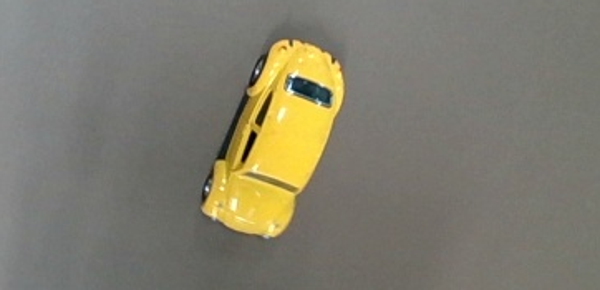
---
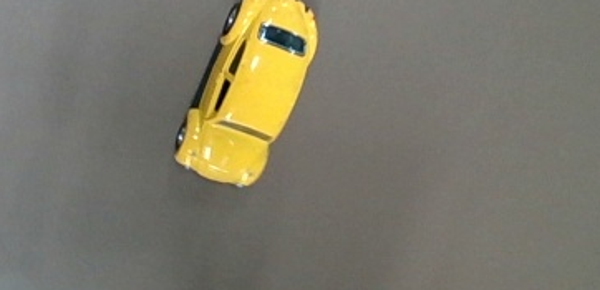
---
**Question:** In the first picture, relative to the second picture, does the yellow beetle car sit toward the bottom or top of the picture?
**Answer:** bottom

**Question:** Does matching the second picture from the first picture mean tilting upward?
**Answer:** no

